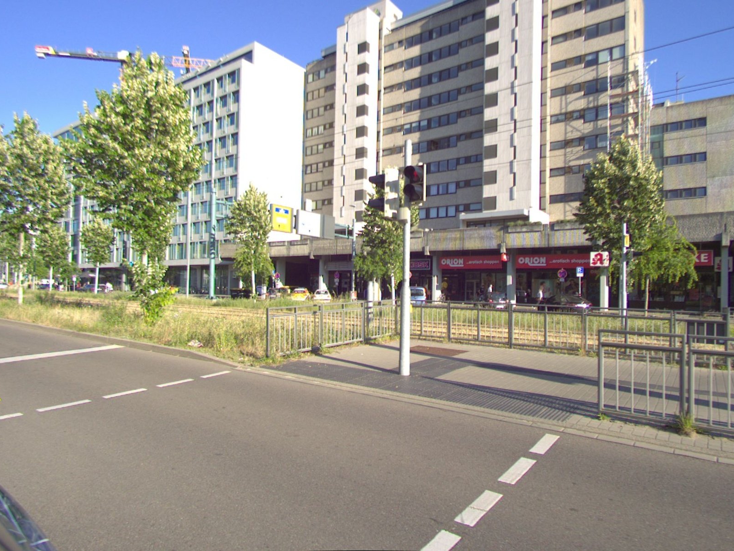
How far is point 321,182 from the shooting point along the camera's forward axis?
67.8 m

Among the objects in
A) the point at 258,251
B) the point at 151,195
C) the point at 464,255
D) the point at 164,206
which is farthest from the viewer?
the point at 464,255

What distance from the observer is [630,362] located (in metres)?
8.42

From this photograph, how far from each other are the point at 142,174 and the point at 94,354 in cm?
460

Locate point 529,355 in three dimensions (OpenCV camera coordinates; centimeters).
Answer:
(321, 153, 906)

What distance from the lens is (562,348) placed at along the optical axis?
10.8m

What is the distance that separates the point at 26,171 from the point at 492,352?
19.0 m

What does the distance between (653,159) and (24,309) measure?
897 inches

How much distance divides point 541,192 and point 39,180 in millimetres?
44456

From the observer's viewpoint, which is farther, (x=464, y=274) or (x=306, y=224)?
(x=464, y=274)

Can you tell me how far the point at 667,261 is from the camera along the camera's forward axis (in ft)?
85.8

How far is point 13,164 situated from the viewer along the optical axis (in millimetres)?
17651

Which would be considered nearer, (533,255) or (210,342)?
(210,342)

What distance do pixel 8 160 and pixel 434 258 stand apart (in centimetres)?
3279

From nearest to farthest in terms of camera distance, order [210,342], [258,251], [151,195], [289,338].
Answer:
[289,338] < [210,342] < [151,195] < [258,251]

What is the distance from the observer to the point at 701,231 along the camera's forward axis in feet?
98.2

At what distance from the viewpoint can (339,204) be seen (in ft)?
204

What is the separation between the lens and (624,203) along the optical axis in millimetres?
15976

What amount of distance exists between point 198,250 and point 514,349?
62.9 metres

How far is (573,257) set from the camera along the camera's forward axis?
3593cm

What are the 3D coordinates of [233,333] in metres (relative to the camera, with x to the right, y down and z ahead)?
(-2.88, 1.21, 9.88)

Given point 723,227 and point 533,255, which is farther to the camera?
point 533,255

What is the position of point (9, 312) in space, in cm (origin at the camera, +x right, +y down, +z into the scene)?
(-1334, 135, 1706)
